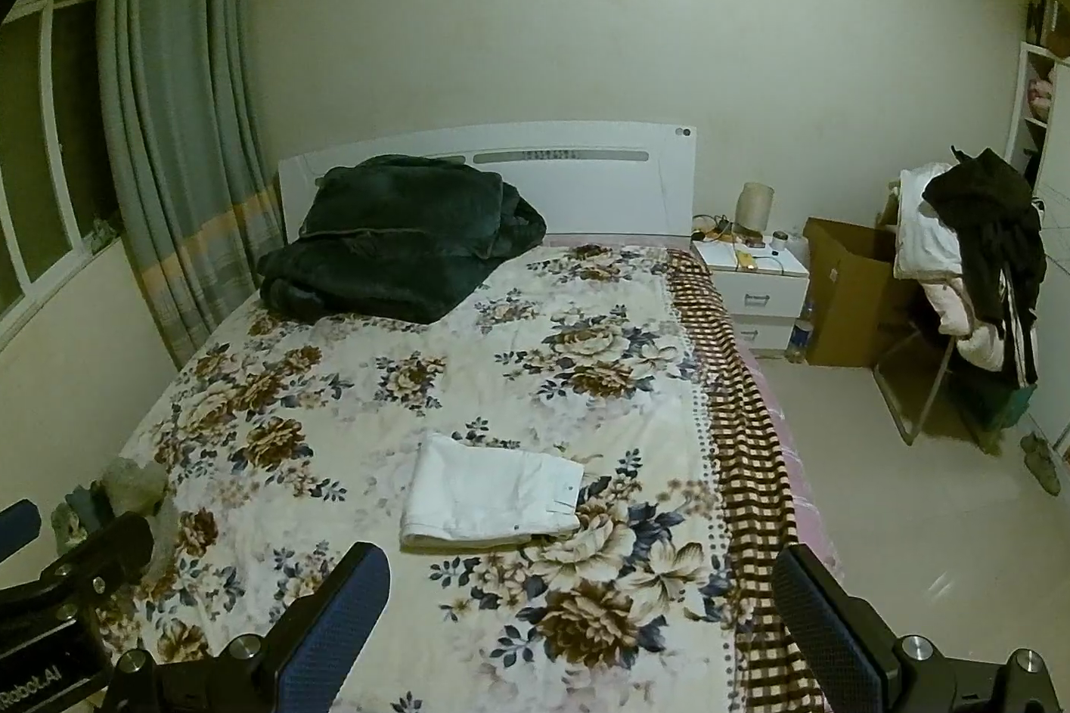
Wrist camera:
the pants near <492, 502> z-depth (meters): 0.729
